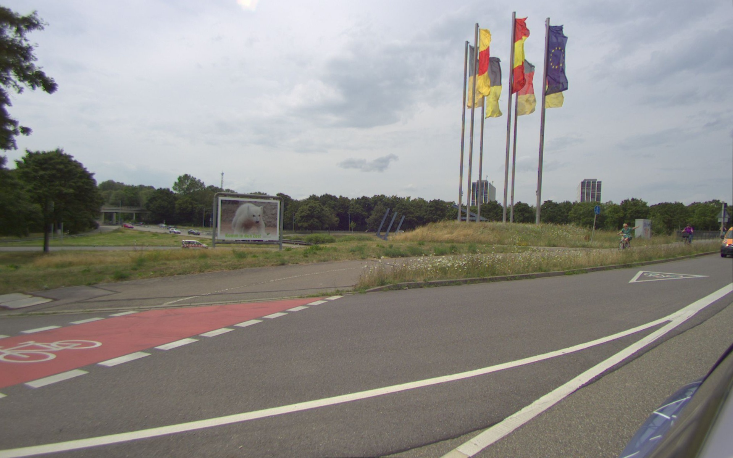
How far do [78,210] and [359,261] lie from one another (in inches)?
2022

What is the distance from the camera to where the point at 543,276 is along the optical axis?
491 inches

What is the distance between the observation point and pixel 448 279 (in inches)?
427

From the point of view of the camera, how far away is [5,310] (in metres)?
7.67

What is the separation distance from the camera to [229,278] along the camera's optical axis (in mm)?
11069

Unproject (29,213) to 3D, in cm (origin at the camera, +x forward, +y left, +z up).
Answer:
(4343, 3803, 126)

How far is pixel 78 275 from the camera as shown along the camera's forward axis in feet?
37.3

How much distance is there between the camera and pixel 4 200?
133ft

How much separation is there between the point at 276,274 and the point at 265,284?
142 cm

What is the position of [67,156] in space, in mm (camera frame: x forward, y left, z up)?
(50558, 39177, 8756)

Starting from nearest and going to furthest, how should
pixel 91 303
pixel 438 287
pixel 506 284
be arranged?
pixel 91 303 → pixel 438 287 → pixel 506 284

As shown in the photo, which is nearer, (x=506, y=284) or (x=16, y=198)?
(x=506, y=284)

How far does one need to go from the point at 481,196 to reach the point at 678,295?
34.7 meters

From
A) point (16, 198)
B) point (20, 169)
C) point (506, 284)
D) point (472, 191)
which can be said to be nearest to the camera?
point (506, 284)

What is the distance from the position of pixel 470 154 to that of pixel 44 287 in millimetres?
33786

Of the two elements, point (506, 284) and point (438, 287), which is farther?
point (506, 284)

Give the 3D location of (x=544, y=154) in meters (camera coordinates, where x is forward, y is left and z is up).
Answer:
(38.24, -18.46, 6.82)

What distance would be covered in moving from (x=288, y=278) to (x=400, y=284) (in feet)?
11.2

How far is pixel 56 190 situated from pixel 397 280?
54438 millimetres

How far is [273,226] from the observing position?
4890cm

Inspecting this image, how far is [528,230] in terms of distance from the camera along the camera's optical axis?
31439mm

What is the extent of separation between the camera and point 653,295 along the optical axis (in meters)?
8.53

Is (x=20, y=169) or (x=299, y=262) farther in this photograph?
(x=20, y=169)
